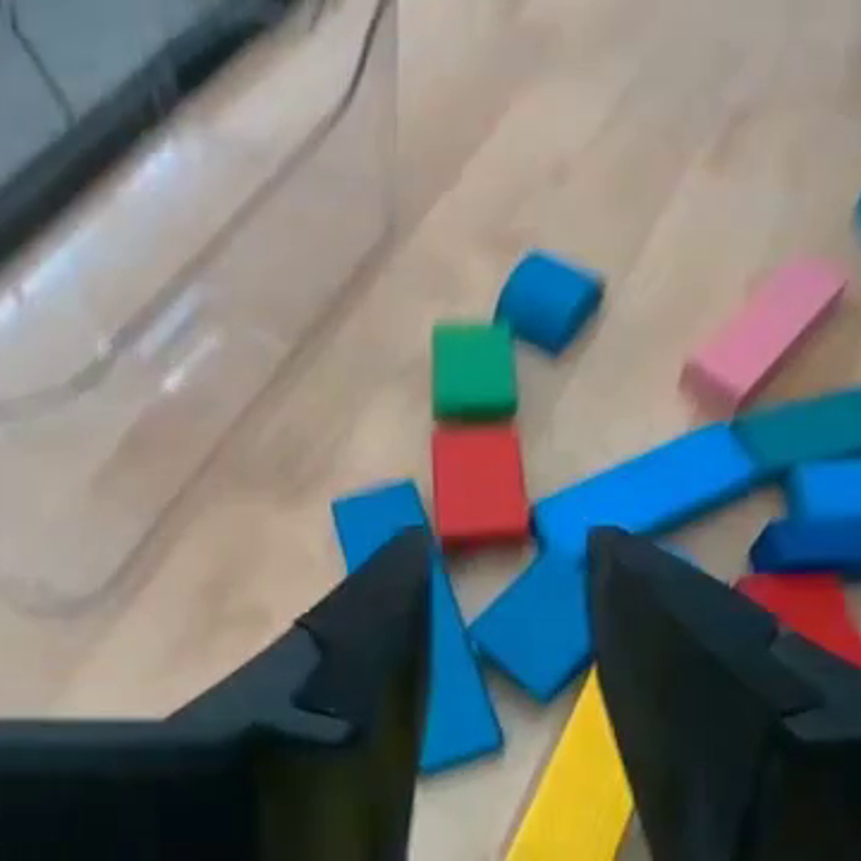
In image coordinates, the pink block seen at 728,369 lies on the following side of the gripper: right.
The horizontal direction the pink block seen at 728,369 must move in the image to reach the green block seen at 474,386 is left.
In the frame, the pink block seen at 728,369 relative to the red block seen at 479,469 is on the right.
